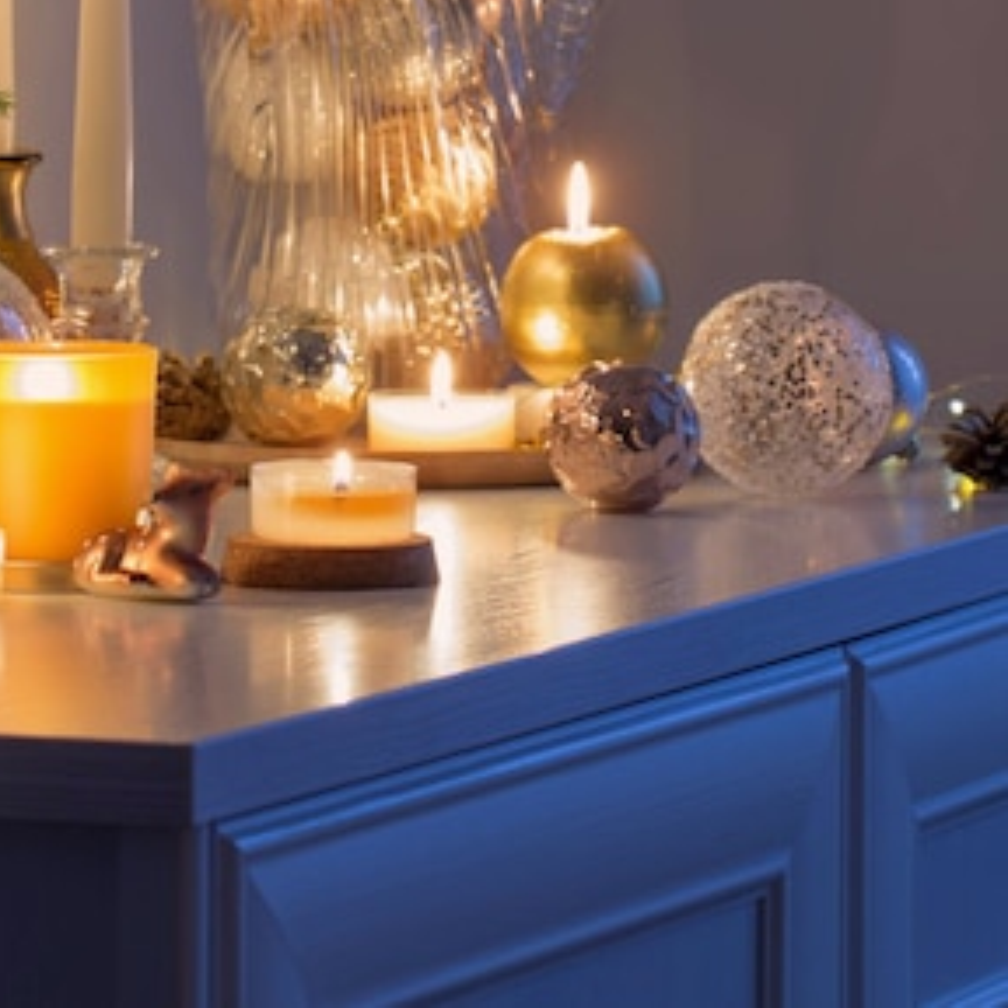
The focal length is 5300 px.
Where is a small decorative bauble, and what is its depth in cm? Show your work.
Pixel: (789, 386)
Endpoints: (747, 288), (827, 488)
Span in the image = sqrt((827 - 747)^2 + (488 - 288)^2) = 215 px
Actual span ≈ 8.5 cm
Distance = focal length * actual span / span in the image = 5300 * 8.5 / 215 = 209.5 cm
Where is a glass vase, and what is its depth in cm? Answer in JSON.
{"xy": [376, 33], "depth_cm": 226.4}
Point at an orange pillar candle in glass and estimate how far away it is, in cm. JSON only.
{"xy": [50, 439], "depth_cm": 193.2}
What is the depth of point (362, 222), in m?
2.278
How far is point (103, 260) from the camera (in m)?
2.087
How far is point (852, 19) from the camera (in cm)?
284.8
